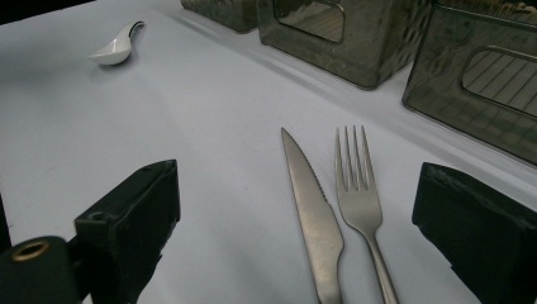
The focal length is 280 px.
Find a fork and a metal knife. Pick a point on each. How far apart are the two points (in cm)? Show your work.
Fork: at (360, 195), depth ≈ 16.5 cm
Metal knife: at (313, 222), depth ≈ 15.7 cm
Offset in the image plane ≈ 3.3 cm
Depth offset = 16.5 − 15.7 = 0.8 cm
Total distance = √(offset in the image plane² + depth offset²) = √(3.3² + 0.8²) = 3.4 cm
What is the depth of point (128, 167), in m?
0.20
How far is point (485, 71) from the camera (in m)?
0.24
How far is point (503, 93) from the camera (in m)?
0.22
